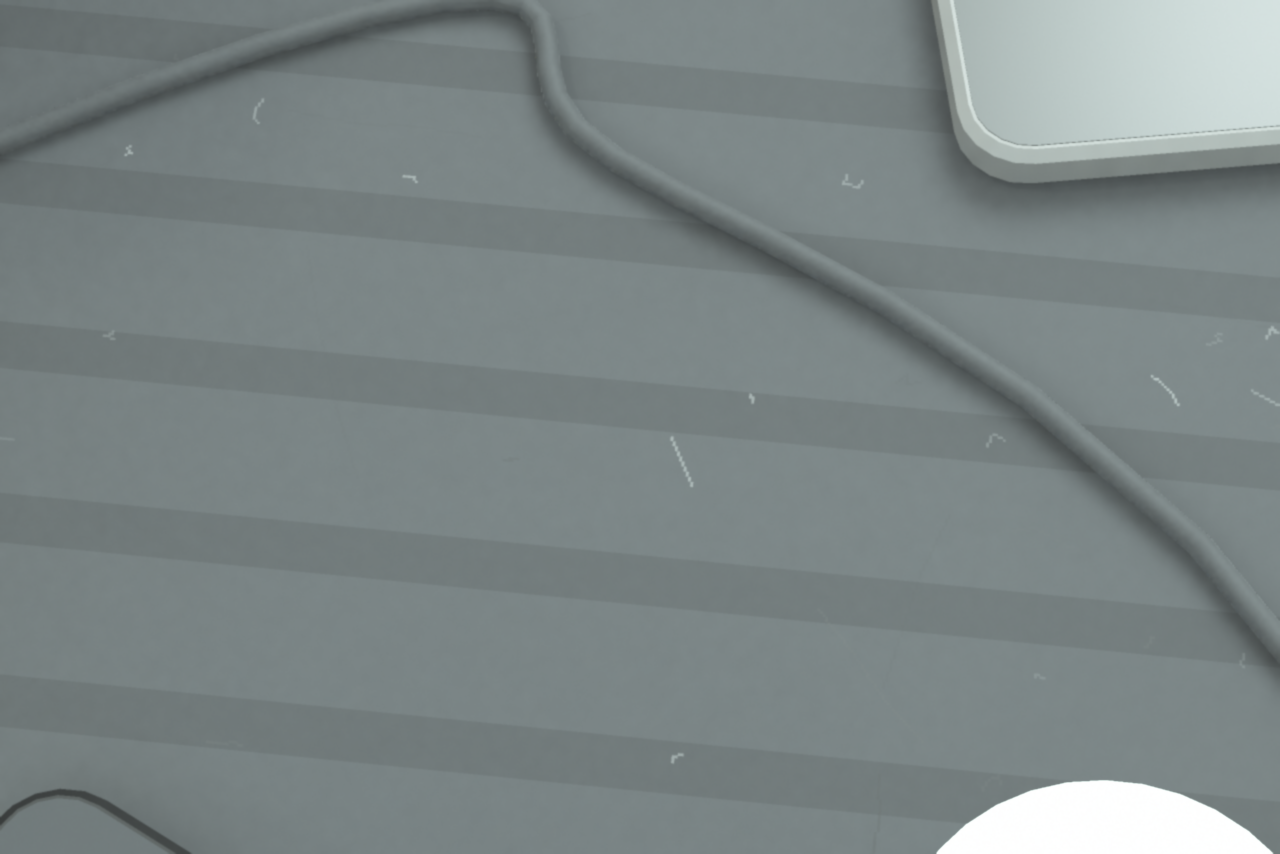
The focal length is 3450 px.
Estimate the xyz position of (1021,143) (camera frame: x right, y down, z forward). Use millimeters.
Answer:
(54, -40, 484)

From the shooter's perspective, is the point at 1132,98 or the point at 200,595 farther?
the point at 1132,98

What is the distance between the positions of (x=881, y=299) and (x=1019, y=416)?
0.025 m

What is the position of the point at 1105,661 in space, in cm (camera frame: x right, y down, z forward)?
(6.1, 3.1, 45.4)

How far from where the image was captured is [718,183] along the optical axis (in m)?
0.490

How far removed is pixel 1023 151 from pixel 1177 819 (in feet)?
0.408

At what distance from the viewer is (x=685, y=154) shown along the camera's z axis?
492 mm

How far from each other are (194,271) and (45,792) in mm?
83

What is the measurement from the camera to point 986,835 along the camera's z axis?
39.1 centimetres

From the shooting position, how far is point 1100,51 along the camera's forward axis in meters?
0.492

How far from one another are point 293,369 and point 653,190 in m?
0.057

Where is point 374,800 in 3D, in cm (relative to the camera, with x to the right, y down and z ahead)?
(-3.4, 4.8, 44.4)

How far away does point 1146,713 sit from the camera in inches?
17.75

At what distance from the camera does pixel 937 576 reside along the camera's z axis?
0.460m

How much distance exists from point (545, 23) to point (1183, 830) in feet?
0.550

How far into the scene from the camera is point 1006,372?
0.471 meters

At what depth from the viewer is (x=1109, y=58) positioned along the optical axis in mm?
491

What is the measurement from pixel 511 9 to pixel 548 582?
0.092 meters

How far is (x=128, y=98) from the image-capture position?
1.618ft
